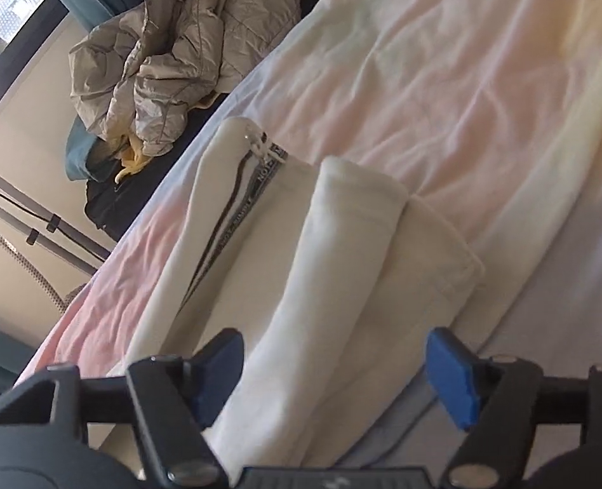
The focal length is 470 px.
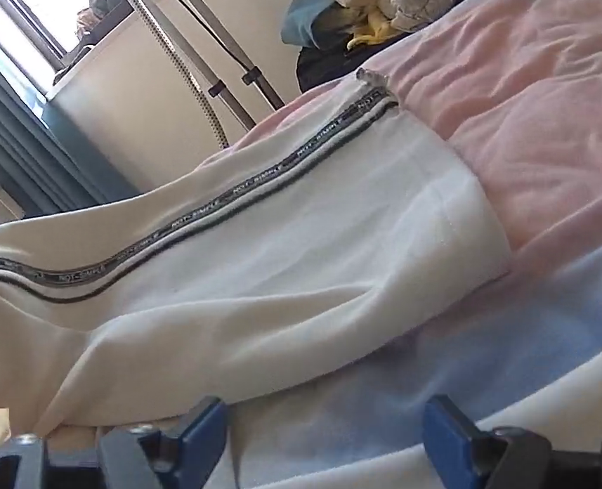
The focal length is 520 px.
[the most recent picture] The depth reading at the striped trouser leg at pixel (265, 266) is 29.9 cm.
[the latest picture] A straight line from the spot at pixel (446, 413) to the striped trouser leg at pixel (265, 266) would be 19.6 cm long.
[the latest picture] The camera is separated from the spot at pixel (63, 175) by 164.7 cm.
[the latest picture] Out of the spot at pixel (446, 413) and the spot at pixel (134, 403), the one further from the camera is the spot at pixel (134, 403).
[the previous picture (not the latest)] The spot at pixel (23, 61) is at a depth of 127.6 cm.
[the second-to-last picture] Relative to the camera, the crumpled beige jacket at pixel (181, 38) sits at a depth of 95.7 cm.
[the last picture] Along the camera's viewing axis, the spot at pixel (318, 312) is 22.4 cm out.
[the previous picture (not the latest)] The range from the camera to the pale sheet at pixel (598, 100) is 21.6 cm.
